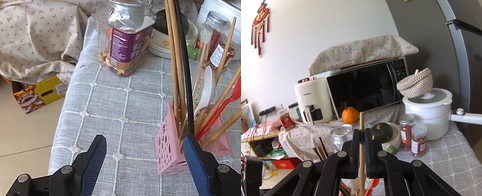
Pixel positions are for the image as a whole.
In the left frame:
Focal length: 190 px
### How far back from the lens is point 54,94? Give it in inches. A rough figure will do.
Roughly 26 inches.

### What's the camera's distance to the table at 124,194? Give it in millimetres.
It's 210 millimetres away.

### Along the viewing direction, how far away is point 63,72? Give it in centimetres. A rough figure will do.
Depth: 59 centimetres.

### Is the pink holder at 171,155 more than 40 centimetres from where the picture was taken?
No.

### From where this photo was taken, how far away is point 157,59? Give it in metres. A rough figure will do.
The camera is 0.40 metres from point 157,59.

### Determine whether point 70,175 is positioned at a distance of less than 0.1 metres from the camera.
Yes.

